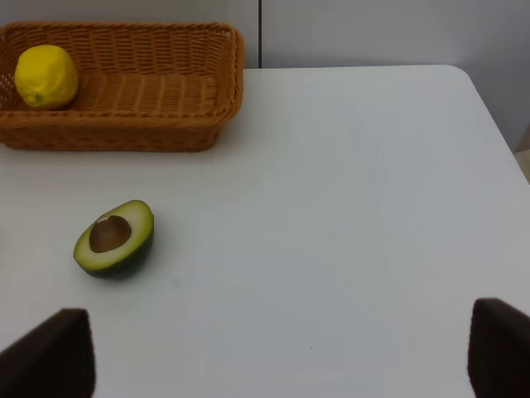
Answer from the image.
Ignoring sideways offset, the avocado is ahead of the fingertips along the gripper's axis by 0.287m.
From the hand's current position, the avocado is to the left.
